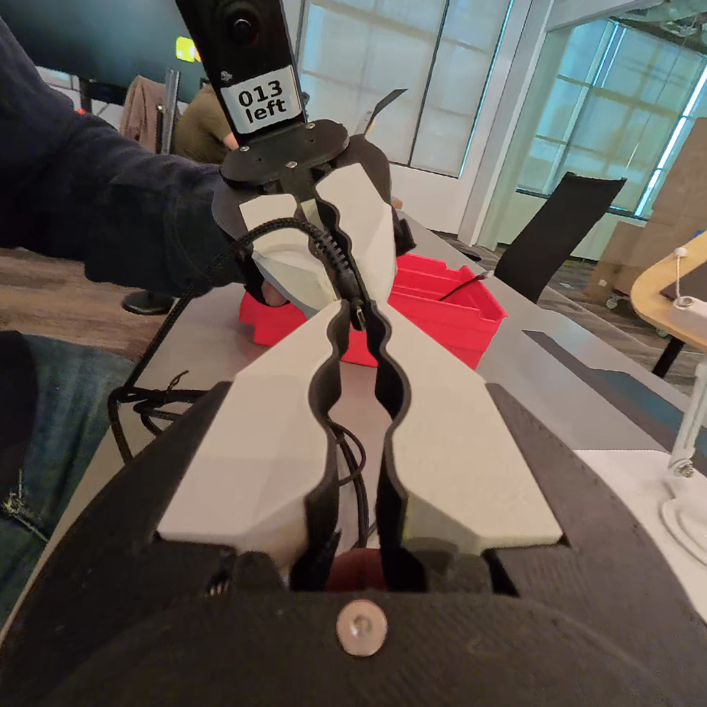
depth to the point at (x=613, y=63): 4.845 m.
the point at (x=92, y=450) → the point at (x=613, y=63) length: 6.645 m.
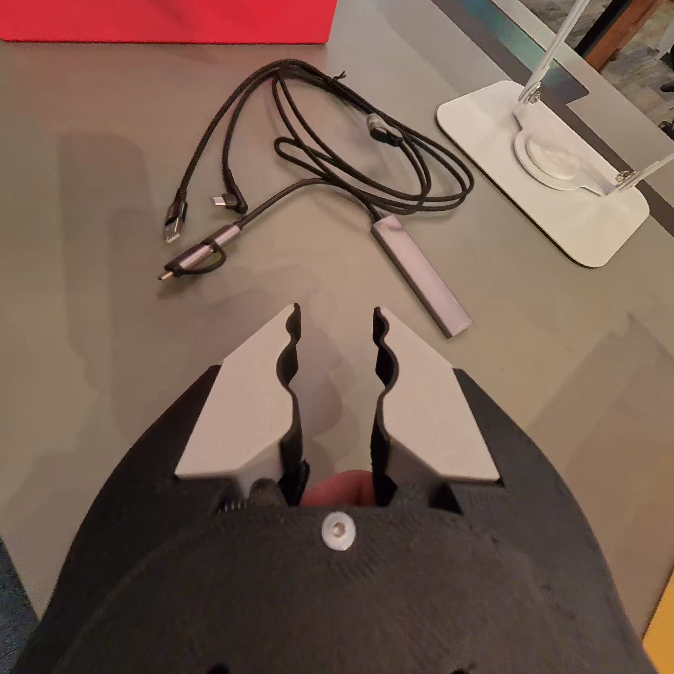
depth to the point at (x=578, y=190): 0.295 m.
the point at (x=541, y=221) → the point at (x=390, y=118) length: 0.171 m.
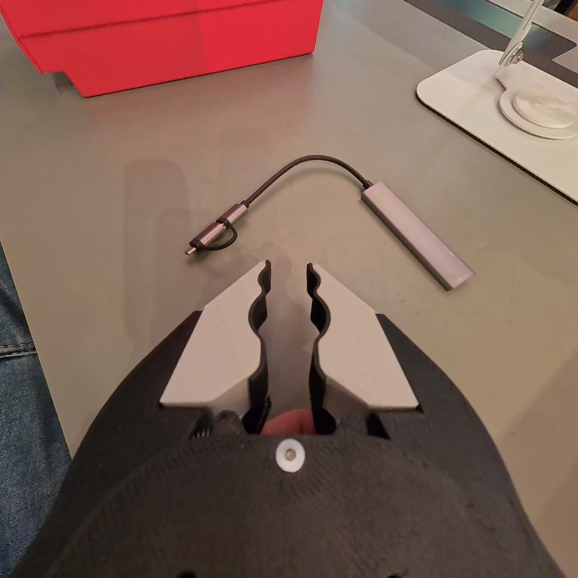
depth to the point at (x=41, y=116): 0.236 m.
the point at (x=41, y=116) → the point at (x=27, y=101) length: 0.032 m.
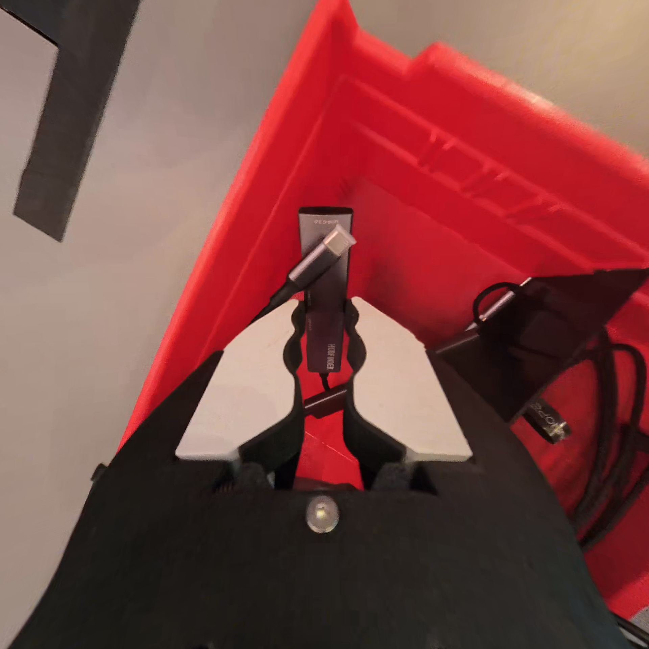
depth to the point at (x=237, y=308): 0.143 m.
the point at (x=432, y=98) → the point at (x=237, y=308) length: 0.118 m.
